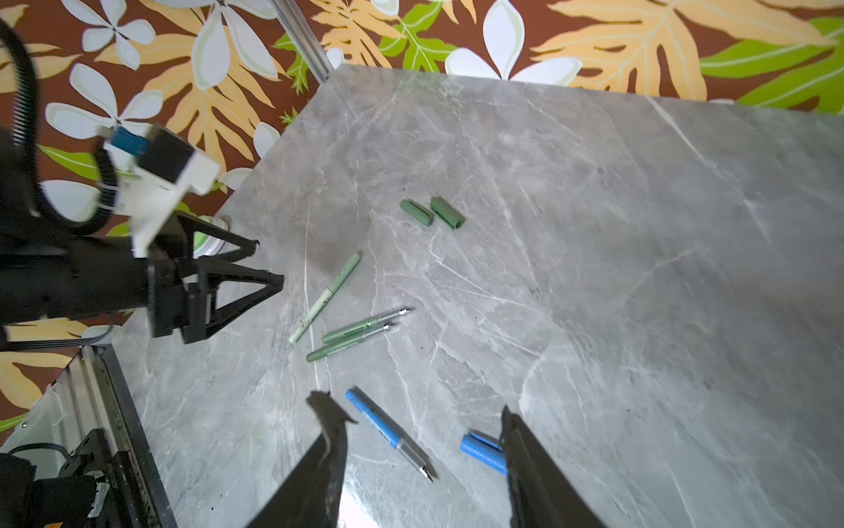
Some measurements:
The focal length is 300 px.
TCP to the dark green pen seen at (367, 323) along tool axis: 8.9 inches
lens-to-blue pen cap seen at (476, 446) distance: 10.4 inches
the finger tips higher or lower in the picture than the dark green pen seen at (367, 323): Lower
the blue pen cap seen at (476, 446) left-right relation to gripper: Right
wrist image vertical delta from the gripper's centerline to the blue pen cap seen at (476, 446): 6.6 inches down
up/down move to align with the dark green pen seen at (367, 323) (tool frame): 5.3 inches down
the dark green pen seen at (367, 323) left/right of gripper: Left
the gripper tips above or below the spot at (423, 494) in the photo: Above
